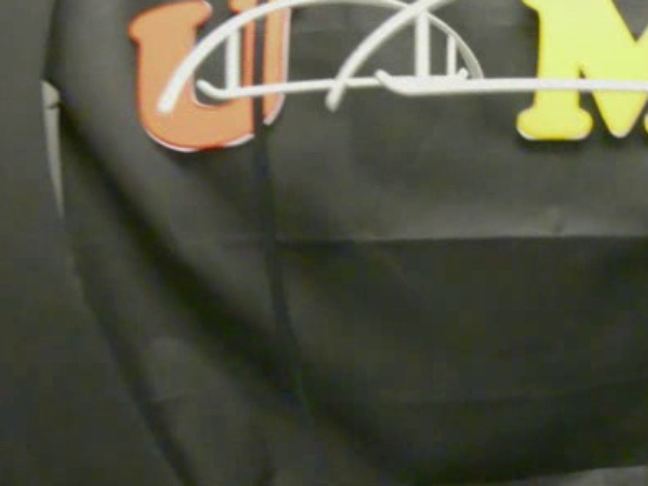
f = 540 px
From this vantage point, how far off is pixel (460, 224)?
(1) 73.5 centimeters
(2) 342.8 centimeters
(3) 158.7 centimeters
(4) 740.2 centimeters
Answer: 1
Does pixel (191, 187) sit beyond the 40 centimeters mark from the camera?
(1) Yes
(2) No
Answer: 1
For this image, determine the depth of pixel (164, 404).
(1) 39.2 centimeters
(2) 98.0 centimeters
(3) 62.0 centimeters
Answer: 2
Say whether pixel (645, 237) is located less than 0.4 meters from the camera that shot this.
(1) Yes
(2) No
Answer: 2
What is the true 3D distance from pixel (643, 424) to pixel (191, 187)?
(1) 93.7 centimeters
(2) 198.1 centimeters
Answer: 1
